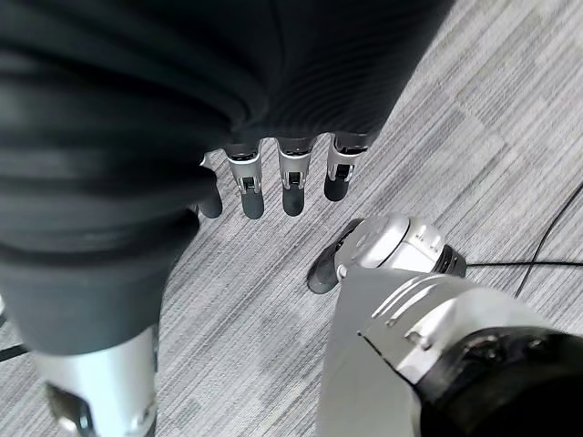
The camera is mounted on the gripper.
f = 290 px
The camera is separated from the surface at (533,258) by 59.2 centimetres.
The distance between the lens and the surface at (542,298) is 59.1 centimetres.
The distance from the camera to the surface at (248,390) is 60.4 centimetres.
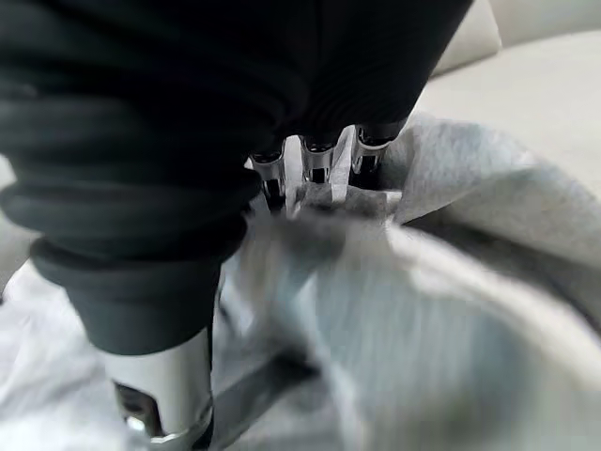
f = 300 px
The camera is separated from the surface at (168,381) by 7.6 centimetres.
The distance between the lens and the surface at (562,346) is 11.8 centimetres.
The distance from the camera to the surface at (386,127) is 10.5 centimetres.
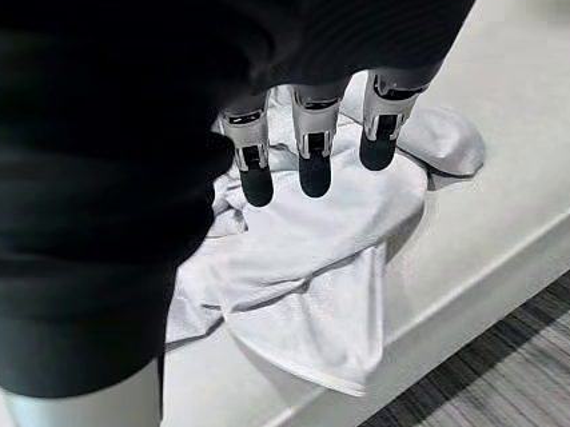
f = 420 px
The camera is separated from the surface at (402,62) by 9.2 centimetres.
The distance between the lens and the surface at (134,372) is 6.2 centimetres.
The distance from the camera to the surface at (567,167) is 40.7 centimetres.
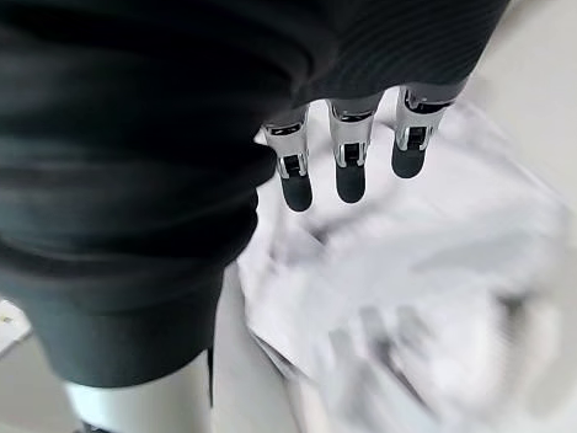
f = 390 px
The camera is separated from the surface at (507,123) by 40.4 centimetres.
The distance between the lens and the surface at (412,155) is 16.5 centimetres.
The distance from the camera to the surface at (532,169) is 35.5 centimetres.
